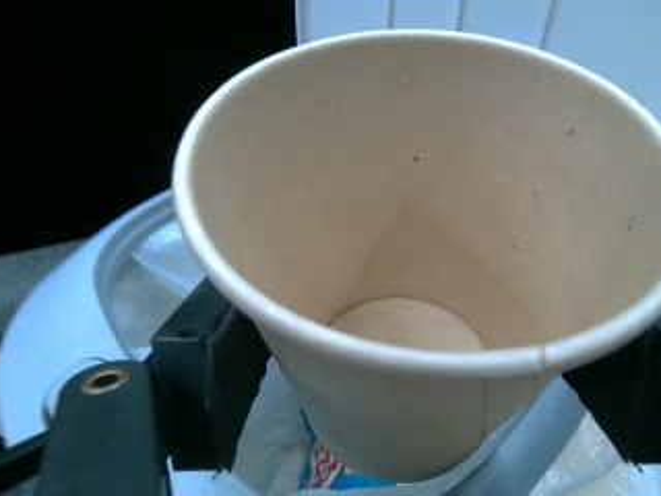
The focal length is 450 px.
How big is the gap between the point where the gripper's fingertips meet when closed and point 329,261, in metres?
0.03

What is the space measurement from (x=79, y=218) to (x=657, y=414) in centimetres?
123.2

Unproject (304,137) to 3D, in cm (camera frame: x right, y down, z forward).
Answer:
(-0.5, -2.2, 9.2)

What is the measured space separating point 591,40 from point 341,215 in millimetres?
91

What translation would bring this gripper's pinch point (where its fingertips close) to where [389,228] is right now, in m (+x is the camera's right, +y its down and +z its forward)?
(-0.002, -0.012, 0.020)

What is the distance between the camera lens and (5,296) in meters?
1.39

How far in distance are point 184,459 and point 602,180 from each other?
86 mm

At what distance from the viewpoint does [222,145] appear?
75 mm

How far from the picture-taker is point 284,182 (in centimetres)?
9.3

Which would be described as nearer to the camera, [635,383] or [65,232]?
[635,383]

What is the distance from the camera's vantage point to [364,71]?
0.09 m

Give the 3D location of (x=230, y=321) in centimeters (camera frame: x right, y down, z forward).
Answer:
(-1.6, 1.2, 7.5)

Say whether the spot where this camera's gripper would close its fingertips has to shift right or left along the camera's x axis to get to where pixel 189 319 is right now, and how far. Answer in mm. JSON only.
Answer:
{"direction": "left", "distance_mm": 42}

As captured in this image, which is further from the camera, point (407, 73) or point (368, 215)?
point (368, 215)

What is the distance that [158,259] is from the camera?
21.2 cm

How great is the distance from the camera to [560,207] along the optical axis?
8.7cm

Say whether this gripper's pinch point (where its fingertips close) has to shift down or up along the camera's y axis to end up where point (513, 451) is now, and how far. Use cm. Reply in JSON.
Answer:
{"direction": "down", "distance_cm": 4.9}

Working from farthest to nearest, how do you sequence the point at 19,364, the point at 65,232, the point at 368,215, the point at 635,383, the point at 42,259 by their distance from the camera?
1. the point at 42,259
2. the point at 65,232
3. the point at 19,364
4. the point at 368,215
5. the point at 635,383

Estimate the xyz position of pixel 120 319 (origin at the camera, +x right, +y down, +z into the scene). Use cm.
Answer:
(-8.2, 2.8, 18.5)

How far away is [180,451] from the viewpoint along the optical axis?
2.92 inches

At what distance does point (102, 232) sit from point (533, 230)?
0.17 meters

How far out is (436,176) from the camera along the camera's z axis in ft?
0.36

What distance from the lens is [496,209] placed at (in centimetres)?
10.6

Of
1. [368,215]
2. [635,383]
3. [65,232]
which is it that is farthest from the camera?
[65,232]

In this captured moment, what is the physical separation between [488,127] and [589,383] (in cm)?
5.5

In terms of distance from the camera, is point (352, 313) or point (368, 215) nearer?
point (368, 215)

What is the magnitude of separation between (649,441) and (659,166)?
0.04 meters
